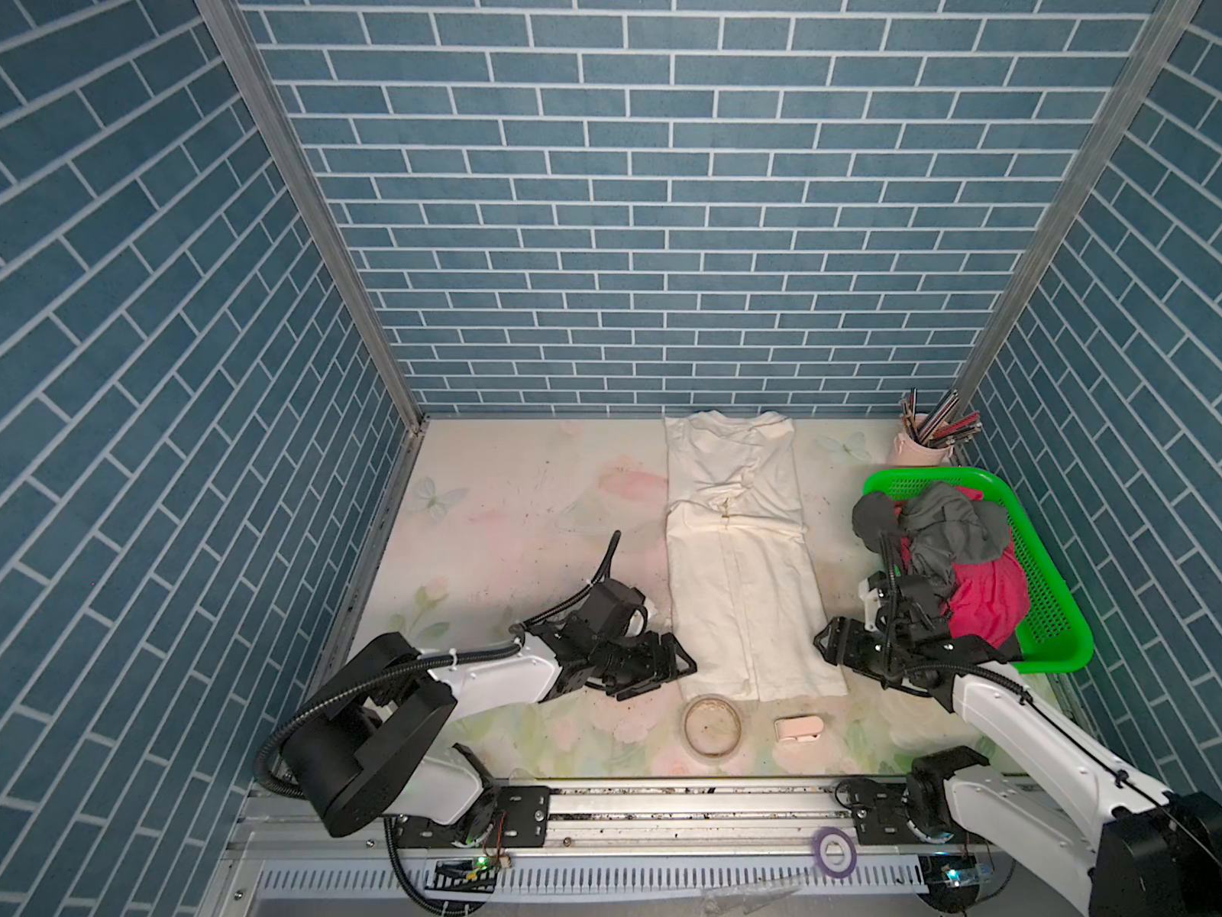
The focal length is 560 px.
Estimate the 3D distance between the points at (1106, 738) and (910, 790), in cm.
39.6
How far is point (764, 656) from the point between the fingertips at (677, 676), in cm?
14.9
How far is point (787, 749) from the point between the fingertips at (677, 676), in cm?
18.6
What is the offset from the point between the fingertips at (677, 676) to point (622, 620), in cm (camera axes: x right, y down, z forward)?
-7.4, -12.0, -13.1
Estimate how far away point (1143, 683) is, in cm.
78.0
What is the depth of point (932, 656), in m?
0.627
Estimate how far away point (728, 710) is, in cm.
83.3
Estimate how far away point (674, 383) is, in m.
1.203
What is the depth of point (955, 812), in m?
0.632
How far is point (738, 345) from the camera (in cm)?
113.1
